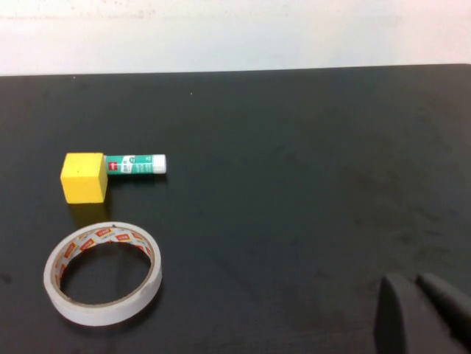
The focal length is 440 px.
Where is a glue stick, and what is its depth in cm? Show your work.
Location: (121, 164)
Edges: (135, 155), (135, 173)
Size in the image = 173 - 155 = 18 px
Real size ~ 2.0 cm
Depth = focal length * real size / size in the image = 440 * 2.0 / 18 = 48.9 cm
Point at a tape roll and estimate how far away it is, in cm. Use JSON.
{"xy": [116, 311], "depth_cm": 35.1}
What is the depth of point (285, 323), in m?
0.365
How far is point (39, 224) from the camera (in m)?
0.437
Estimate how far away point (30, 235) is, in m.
0.426
